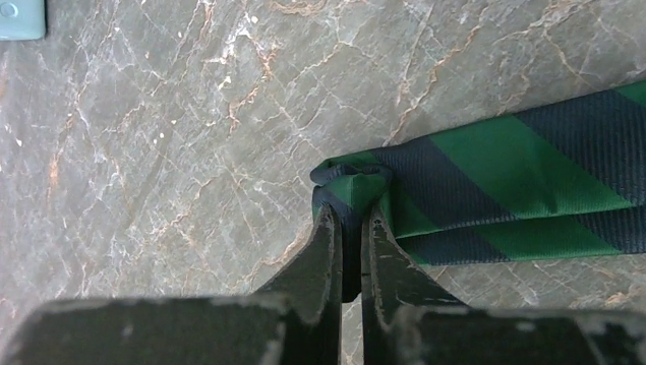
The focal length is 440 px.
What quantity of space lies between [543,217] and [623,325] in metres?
0.105

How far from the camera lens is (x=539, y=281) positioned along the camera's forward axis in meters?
0.136

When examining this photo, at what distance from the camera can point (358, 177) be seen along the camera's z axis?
134 millimetres

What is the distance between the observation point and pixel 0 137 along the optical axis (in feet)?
1.249

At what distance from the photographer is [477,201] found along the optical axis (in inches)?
5.29

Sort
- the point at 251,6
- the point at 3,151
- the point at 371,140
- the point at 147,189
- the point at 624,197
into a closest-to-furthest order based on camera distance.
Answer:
the point at 624,197
the point at 371,140
the point at 251,6
the point at 147,189
the point at 3,151

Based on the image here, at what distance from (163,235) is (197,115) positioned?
7.5cm

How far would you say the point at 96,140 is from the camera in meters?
0.290

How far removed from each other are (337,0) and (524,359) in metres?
0.162

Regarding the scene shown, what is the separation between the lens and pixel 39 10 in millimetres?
302

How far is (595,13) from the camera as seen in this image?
117mm

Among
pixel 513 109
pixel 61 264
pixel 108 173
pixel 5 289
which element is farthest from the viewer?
pixel 5 289

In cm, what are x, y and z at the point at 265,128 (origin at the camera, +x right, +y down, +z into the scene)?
(-2.6, -2.4, 20.0)

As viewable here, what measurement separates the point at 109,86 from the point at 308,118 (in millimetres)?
154

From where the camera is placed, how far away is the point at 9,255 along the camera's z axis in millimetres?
397

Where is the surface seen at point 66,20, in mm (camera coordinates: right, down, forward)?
(-166, -106, 295)

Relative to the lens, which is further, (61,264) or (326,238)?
(61,264)

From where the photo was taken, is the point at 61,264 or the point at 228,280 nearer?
the point at 228,280

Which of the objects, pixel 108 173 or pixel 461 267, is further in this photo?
pixel 108 173

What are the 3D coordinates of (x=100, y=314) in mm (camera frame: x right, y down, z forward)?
(-17, 10, 35)

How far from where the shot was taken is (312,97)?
18.2cm

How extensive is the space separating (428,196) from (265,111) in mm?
89

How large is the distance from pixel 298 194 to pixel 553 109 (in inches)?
4.27
